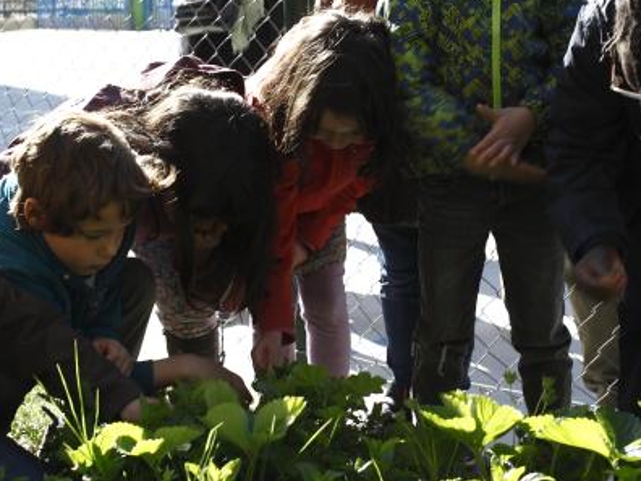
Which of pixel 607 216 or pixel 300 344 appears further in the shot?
pixel 300 344

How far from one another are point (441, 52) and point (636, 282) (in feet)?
2.20

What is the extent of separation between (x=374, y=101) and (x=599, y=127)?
48 centimetres

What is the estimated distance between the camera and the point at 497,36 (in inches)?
127

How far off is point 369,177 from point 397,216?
0.23 m

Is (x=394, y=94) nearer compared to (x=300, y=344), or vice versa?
(x=394, y=94)

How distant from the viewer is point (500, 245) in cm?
343

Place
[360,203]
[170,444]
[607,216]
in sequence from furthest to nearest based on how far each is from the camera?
1. [360,203]
2. [607,216]
3. [170,444]

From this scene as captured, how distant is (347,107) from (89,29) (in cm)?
1366

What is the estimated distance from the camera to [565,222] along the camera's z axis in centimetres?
291

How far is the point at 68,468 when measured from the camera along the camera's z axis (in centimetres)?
266

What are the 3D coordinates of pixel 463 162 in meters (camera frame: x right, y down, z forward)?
(0.30, -0.16, 3.21)

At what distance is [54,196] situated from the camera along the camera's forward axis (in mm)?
2937

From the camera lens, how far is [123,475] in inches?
94.1

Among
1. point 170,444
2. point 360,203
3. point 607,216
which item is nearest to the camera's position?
point 170,444

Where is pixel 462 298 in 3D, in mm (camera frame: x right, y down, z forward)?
(310, 127, 3354)

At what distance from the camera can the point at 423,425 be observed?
8.07 feet

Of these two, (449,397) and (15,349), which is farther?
(15,349)

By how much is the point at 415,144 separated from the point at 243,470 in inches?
40.6

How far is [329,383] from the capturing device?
269 centimetres

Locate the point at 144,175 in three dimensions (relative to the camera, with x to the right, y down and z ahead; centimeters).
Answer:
(-34, -13, 296)

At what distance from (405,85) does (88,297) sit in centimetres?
81

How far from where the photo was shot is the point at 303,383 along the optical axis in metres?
2.70
